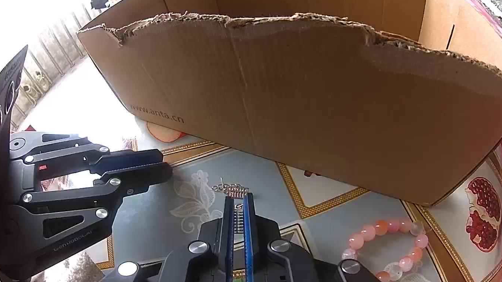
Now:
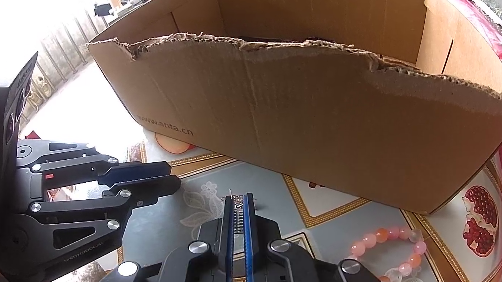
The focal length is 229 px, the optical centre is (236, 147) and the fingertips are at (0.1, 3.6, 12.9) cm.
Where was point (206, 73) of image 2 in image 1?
[193, 56]
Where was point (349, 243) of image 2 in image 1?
[347, 235]
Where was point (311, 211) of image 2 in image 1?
[306, 201]
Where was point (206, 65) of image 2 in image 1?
[192, 46]
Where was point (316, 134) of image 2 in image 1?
[314, 121]
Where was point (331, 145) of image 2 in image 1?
[330, 132]
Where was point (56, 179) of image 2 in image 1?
[49, 170]
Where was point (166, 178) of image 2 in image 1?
[157, 166]
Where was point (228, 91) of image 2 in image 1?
[217, 75]
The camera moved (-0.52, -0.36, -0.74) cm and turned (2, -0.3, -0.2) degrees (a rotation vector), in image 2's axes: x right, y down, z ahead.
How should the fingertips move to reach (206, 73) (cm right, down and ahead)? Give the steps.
Same point in image 1: (193, 56)
Lens distortion: too large to triangulate
Depth: about 11.9 cm
Right of the camera: about -1.6 cm
Down from the camera: about -4.0 cm
Offset = (right, down, depth) - fingertips = (-1.6, -4.0, 11.9) - (0.1, 3.6, 12.9) = (-1.7, -7.6, -1.0) cm
If I closed now, would that point be between the fingertips? no
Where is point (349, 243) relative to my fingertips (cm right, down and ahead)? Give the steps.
Same point in image 1: (347, 235)
Lens distortion: too large to triangulate
Depth: about 12.8 cm
Right of the camera: about 7.5 cm
Down from the camera: about 6.3 cm
Offset = (right, down, depth) - fingertips = (7.5, 6.3, 12.8) - (0.1, 3.6, 12.9) = (7.4, 2.7, -0.1) cm
If I closed now, would that point be between the fingertips? no
